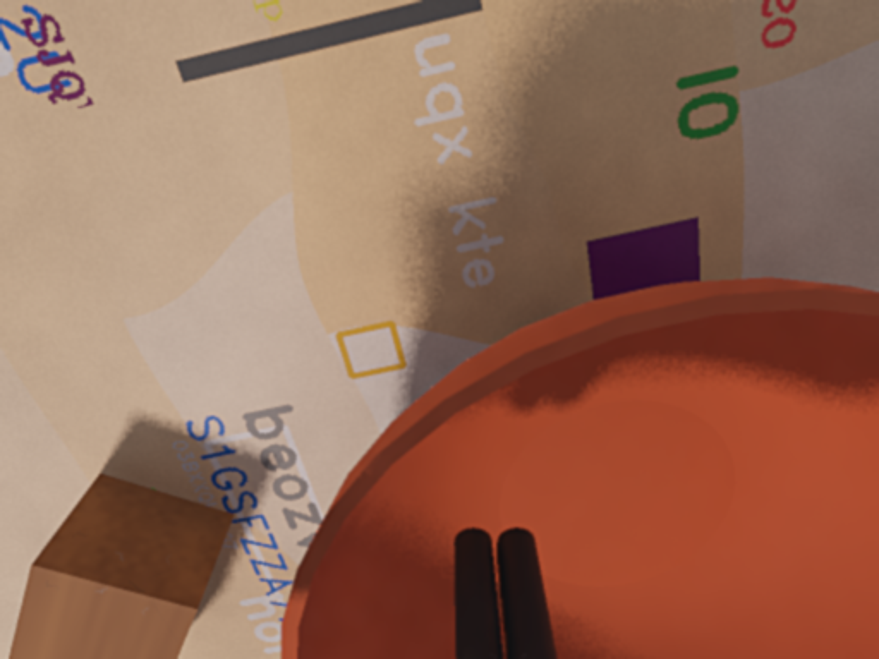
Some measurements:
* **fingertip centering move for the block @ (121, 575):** left: 8.1 cm, then down: 1.4 cm
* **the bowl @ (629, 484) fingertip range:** 5.2 cm
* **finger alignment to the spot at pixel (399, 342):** left: 2.1 cm, then up: 2.9 cm
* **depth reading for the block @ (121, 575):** 13.1 cm
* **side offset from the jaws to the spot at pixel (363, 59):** left: 2.6 cm
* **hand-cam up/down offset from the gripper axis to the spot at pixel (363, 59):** up: 9.0 cm
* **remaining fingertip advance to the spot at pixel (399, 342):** 3.4 cm
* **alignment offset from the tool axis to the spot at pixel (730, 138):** right: 4.9 cm, then up: 7.5 cm
